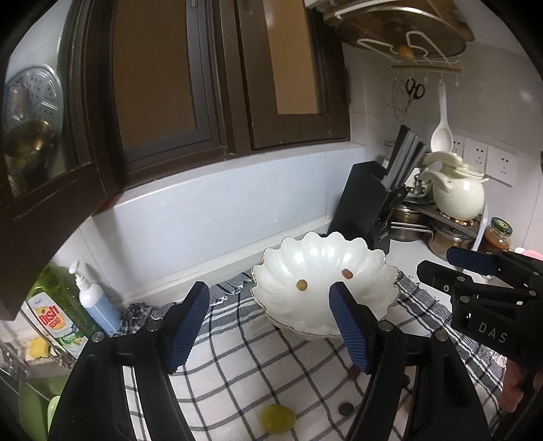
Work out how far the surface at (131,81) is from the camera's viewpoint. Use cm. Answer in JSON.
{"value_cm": 32.0}

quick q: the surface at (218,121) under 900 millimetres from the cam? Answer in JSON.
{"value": true}

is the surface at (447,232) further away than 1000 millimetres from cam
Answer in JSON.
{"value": false}

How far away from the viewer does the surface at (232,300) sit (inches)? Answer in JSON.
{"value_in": 16.7}

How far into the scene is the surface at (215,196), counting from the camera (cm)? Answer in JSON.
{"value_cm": 40.5}

